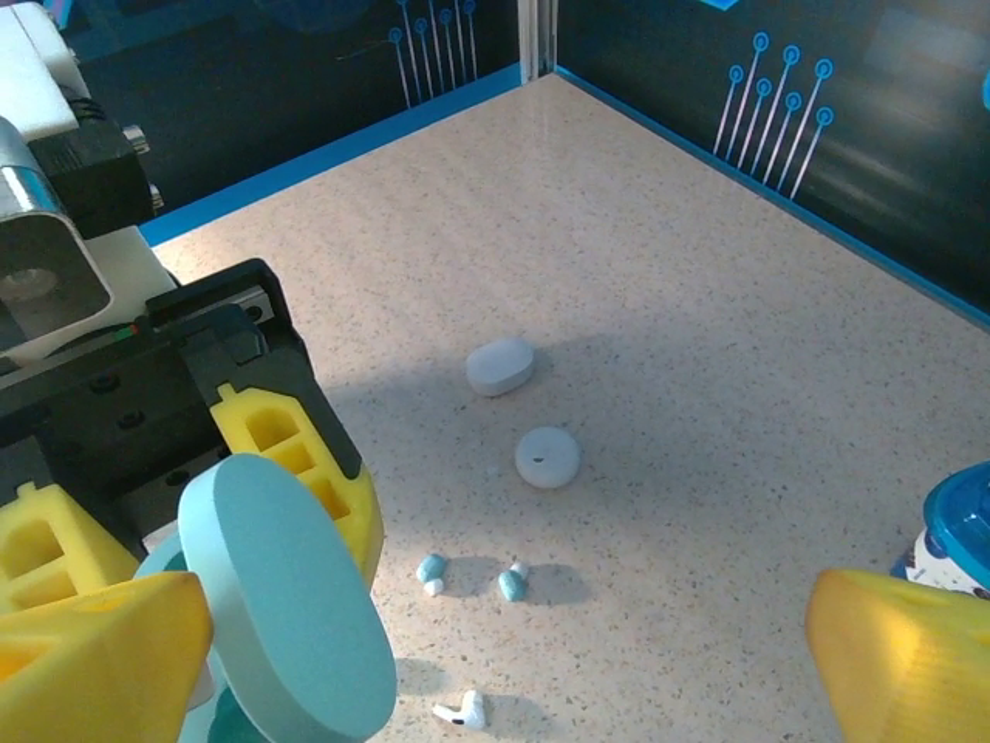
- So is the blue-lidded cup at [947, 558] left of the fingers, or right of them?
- right
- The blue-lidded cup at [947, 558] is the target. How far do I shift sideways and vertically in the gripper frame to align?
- 24.9 centimetres right / 16.6 centimetres down
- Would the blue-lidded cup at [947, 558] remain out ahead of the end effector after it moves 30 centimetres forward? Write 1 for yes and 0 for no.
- 0
